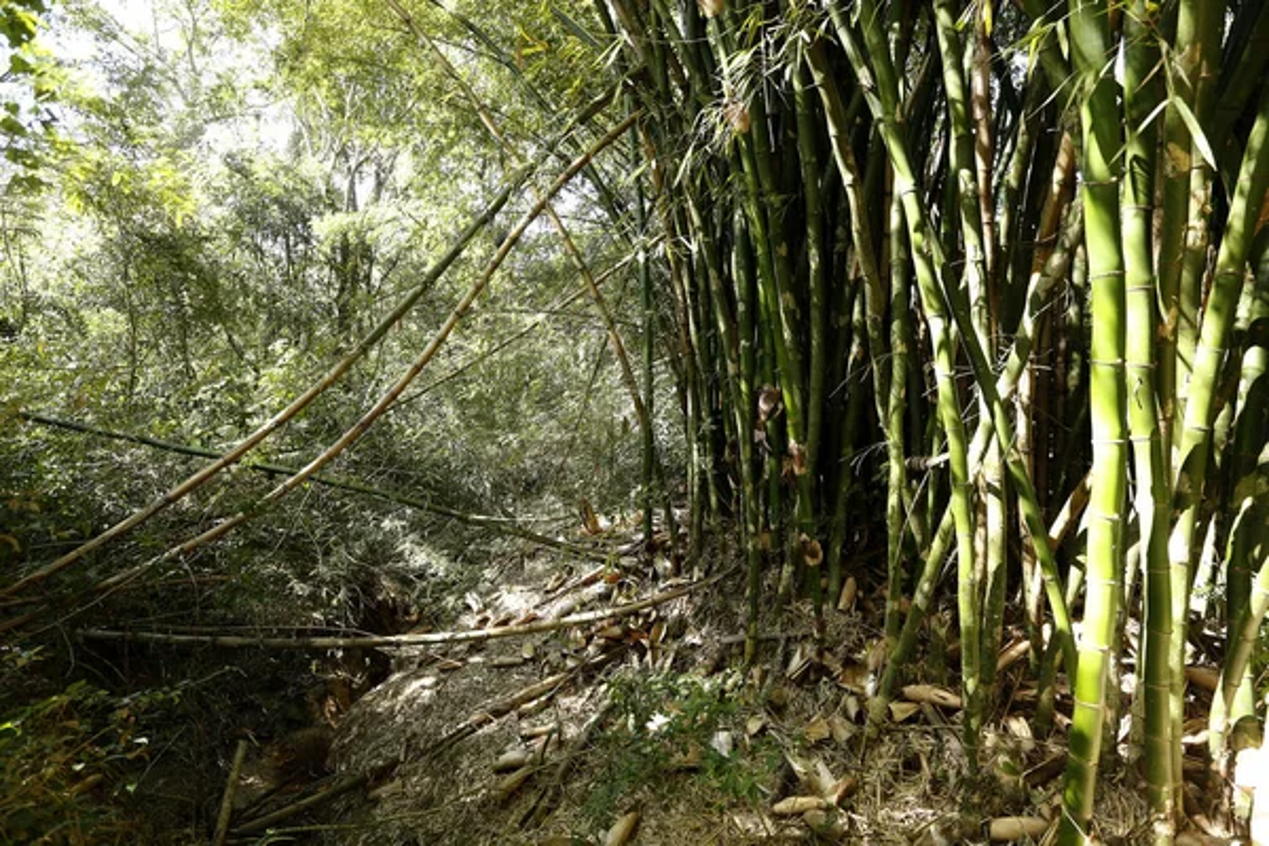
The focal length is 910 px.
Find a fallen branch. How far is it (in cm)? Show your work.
Location: (396, 639)
Opposite edges: (85, 639), (732, 569)
Span in the image = √((732 - 85)² + (639 - 569)²) = 651 px
Actual span ≈ 343.2 cm
Depth = focal length × actual span / span in the image = 910 × 343.2 / 651 = 479.7 cm
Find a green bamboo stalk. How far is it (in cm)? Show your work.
Location: (933, 307)
Opposite edges: (870, 3), (971, 770)
Span in the image = √((971 - 870)² + (770 - 3)²) = 774 px
Actual span ≈ 261.1 cm
Depth = focal length × actual span / span in the image = 910 × 261.1 / 774 = 307.0 cm
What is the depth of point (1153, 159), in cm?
245.4
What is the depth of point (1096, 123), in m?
2.444
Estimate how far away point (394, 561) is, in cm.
656.9
